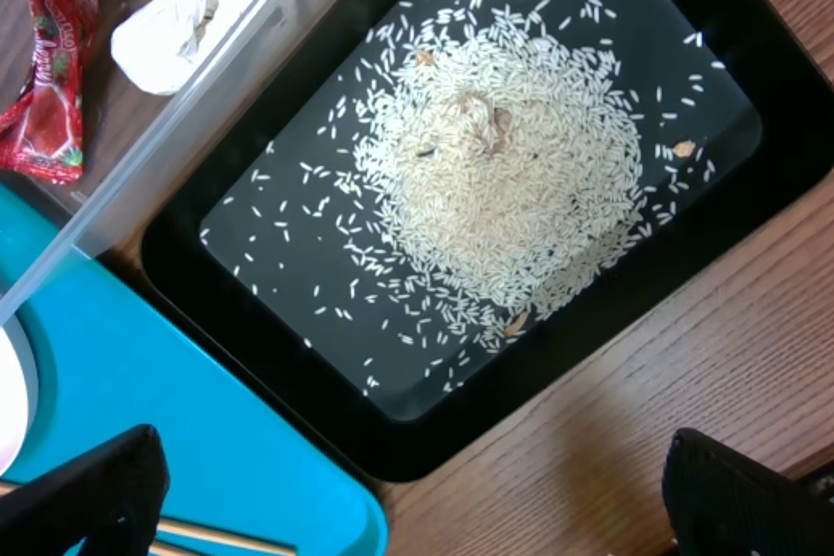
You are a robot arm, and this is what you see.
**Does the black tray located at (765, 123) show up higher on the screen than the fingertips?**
Yes.

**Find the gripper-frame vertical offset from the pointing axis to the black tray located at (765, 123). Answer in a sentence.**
It's 30 mm up in the gripper's frame.

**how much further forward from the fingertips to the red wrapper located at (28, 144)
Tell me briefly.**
Approx. 191 mm.

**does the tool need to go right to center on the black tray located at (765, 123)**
yes

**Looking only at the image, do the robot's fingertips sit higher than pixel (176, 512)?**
Yes.

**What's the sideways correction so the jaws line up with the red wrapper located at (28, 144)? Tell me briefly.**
Approximately 197 mm left.

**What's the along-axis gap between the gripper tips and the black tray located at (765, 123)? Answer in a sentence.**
It's 176 mm.

